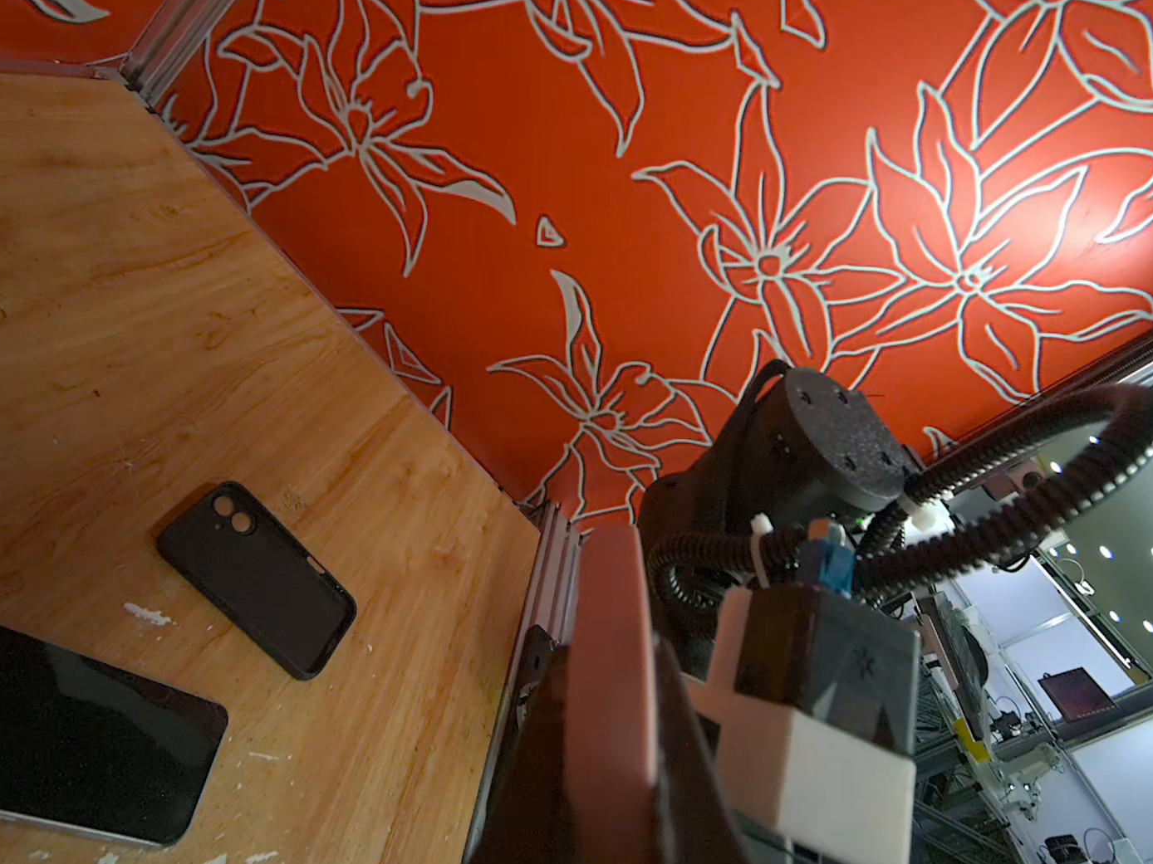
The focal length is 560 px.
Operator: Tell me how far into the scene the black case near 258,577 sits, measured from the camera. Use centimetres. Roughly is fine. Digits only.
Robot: 43
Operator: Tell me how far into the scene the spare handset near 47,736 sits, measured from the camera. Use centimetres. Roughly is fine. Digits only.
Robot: 30
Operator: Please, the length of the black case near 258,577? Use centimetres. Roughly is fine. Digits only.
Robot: 15
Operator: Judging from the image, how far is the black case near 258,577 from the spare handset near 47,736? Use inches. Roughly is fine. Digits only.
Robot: 6
